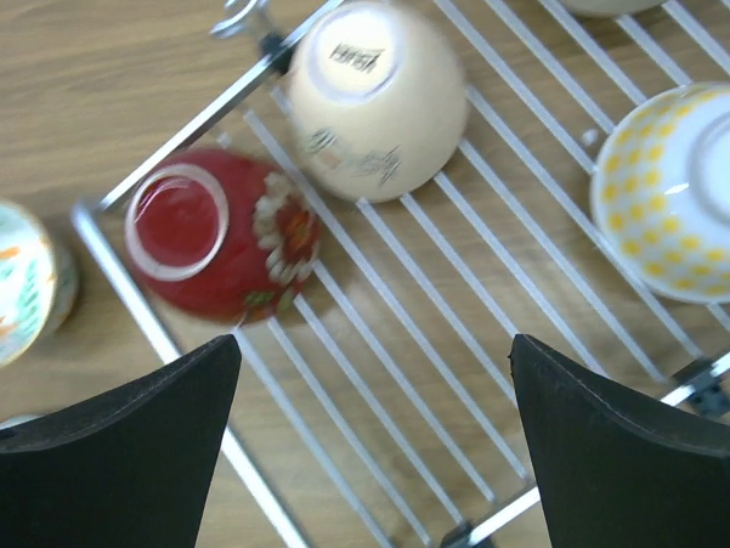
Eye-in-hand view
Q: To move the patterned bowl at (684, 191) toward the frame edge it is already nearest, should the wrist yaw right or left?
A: Left.
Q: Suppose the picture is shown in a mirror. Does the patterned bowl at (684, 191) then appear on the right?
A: No.
